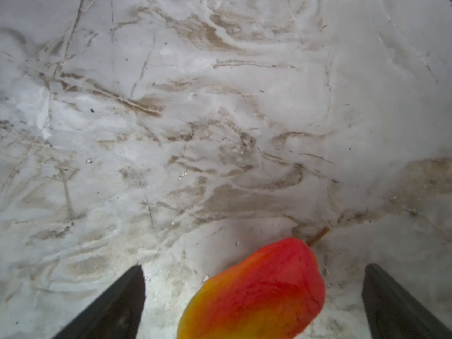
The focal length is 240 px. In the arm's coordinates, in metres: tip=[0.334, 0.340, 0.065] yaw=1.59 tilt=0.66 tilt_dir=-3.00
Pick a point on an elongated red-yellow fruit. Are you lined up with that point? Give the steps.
Elongated red-yellow fruit: pixel (258, 303)
Where the gripper would land if lowered vertically: (256, 264)
Gap right in the picture: about 0.002 m
Gap up in the picture: about -0.012 m
Picture right, in the arm's axes = (cos(yaw), sin(yaw)) = (cos(1.59), sin(1.59)) = (-0.019, 1.000)
Picture up, in the arm's axes = (-sin(yaw), cos(yaw)) = (-1.000, -0.019)
Move = gap right * picture right + gap up * picture up = 0.002 * (-0.019, 1.000) + (-0.012) * (-1.000, -0.019) = (0.012, 0.002) m
Goal = tip + move = (0.334, 0.340) + (0.012, 0.002) = (0.346, 0.342) m
Distance to move = sqrt(0.012^2 + 0.002^2) = 0.012 m
Lined up (within 0.02 m)? 0.012 < 0.02, so yes
